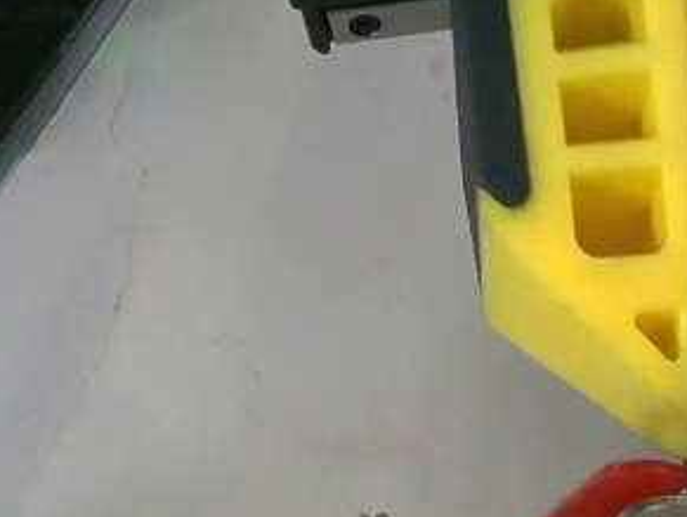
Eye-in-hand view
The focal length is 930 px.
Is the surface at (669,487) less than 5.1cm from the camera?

no

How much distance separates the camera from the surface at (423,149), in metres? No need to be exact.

The camera is 0.42m from the surface at (423,149).

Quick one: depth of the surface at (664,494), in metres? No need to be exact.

Depth: 0.11m.

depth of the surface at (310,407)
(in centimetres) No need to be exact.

Somewhere near 31cm.

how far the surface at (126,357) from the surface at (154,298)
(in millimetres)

roughly 27mm

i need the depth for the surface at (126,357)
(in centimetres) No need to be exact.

It's about 30cm away.

